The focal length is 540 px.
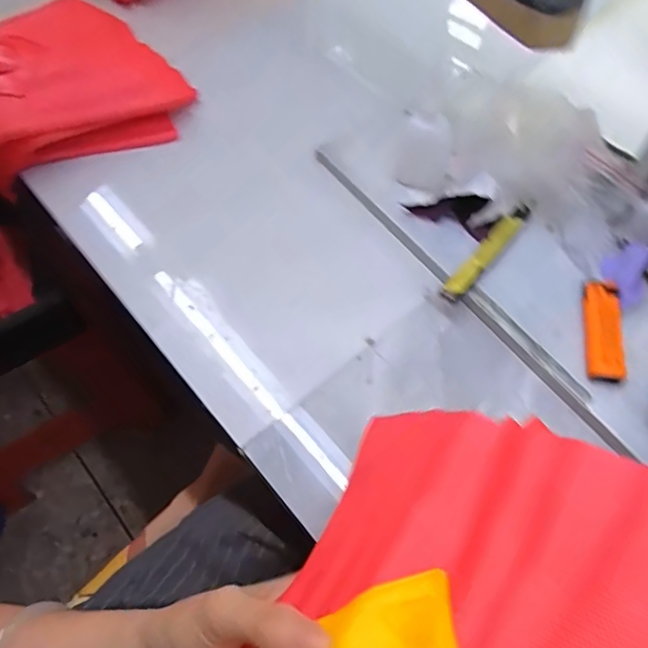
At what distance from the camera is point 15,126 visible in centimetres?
46.3

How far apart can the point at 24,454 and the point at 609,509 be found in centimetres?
107.3

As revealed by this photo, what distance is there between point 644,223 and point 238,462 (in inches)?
18.50

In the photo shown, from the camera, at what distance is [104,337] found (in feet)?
3.912

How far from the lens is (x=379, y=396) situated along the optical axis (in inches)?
15.36

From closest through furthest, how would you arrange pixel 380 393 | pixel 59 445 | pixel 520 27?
pixel 520 27
pixel 380 393
pixel 59 445

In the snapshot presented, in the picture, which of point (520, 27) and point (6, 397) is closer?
point (520, 27)

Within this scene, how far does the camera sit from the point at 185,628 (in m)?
0.245

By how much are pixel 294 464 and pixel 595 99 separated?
52.4 centimetres

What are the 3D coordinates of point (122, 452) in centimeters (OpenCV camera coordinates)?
(-41.5, 26.4, 111.5)

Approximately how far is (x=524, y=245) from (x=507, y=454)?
239 mm

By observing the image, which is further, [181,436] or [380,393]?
[181,436]

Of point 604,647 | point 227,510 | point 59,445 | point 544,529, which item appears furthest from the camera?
point 59,445

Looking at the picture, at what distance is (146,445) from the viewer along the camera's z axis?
112.9 centimetres

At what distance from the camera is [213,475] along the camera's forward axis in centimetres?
62.3

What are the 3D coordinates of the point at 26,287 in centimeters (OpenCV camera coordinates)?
(-44.3, -5.5, 80.6)

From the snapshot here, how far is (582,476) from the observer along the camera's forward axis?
221 millimetres

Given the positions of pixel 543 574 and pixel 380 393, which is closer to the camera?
pixel 543 574

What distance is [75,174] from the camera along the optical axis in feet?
1.755

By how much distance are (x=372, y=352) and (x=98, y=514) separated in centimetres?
94.1

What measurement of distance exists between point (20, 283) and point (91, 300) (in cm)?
34.9

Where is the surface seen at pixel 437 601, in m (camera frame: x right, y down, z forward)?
(0.046, 0.111, 0.217)

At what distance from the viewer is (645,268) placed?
0.406 m
